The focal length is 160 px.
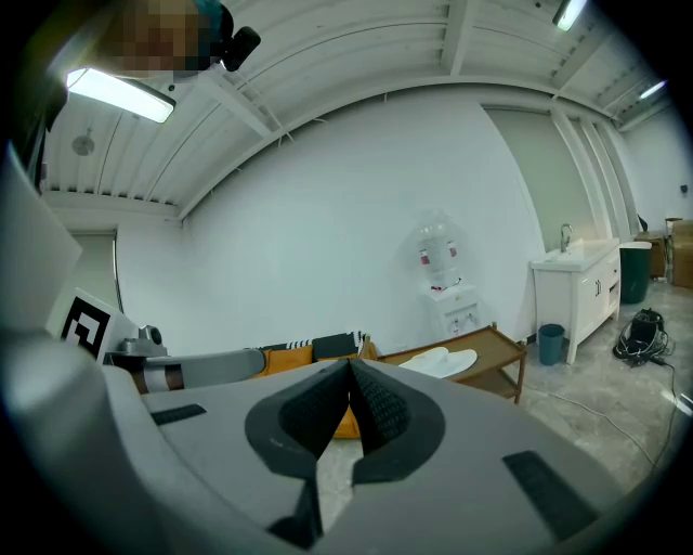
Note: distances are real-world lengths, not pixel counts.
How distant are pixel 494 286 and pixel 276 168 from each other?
7.835 ft

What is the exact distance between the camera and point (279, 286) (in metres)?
1.559

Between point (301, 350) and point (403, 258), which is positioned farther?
point (301, 350)

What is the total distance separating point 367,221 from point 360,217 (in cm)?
7.6

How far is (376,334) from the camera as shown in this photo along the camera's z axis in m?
1.379

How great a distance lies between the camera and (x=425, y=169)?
115.4 cm

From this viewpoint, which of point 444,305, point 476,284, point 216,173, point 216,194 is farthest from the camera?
point 216,194

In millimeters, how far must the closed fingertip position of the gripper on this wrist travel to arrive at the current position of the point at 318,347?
1468

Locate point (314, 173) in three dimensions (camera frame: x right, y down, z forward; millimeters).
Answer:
(-327, -1009, 1389)

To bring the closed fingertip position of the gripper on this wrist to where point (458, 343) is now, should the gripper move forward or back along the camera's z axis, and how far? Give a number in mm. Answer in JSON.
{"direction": "forward", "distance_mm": 599}

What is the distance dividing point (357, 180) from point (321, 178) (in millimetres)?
358

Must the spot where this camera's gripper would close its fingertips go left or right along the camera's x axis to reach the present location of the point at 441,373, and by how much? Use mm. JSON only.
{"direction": "right", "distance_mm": 388}

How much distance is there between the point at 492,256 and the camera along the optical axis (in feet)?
3.553

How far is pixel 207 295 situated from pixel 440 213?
281.5 centimetres

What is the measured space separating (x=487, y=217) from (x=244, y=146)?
2.496m

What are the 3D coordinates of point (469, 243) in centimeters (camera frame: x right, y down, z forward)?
(96.9, -29.0, 112.4)

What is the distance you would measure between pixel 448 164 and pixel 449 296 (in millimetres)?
1127

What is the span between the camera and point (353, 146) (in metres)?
1.279

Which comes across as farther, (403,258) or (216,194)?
(216,194)

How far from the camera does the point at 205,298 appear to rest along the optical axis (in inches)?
74.02

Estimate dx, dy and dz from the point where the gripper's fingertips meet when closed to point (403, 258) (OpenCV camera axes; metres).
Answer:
(0.445, -0.220, 1.160)

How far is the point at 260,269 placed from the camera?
1.599m

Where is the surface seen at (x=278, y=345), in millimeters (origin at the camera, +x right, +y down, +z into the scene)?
(-736, 694, 1578)

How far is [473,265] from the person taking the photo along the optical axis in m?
1.129

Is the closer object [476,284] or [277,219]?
[476,284]

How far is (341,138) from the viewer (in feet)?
4.259

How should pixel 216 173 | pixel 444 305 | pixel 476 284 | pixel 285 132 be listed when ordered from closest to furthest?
pixel 444 305 → pixel 476 284 → pixel 285 132 → pixel 216 173
